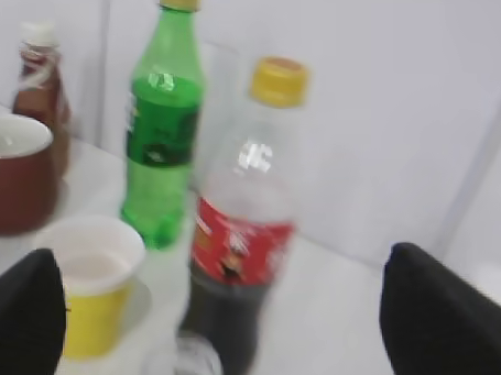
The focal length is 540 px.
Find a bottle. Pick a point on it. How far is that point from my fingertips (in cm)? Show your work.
Where the fingertips would meet: pixel (227, 290), depth ≈ 12.1 cm
Bottle: pixel (167, 76), depth ≈ 41.8 cm
Ahead = object depth - fingertip depth = 41.8 - 12.1 = 29.7 cm
Right of the fingertips ≈ -4.9 cm
Down from the fingertips ≈ -10.3 cm
Straight-line distance = sqrt(ahead^2 + right^2 + down^2) = sqrt(29.7^2 + (-4.9)^2 + (-10.3)^2) = 31.8 cm
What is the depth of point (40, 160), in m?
0.47
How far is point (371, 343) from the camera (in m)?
0.41
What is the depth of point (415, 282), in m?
0.10
